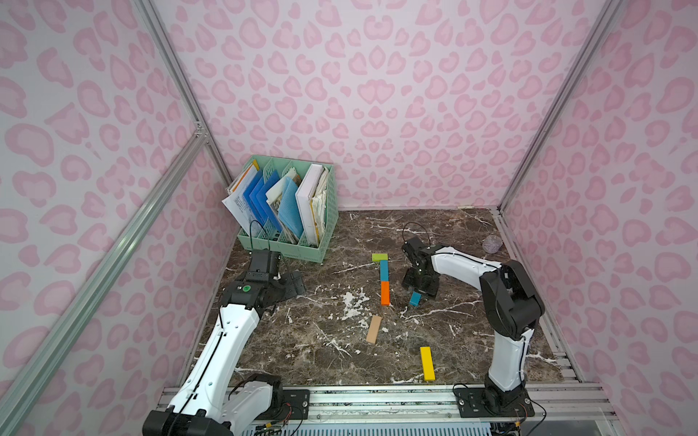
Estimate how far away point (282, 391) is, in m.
0.693
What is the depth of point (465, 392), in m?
0.759
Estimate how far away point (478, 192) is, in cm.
121.3
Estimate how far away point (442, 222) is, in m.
1.187
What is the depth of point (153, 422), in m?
0.376
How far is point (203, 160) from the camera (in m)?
0.986
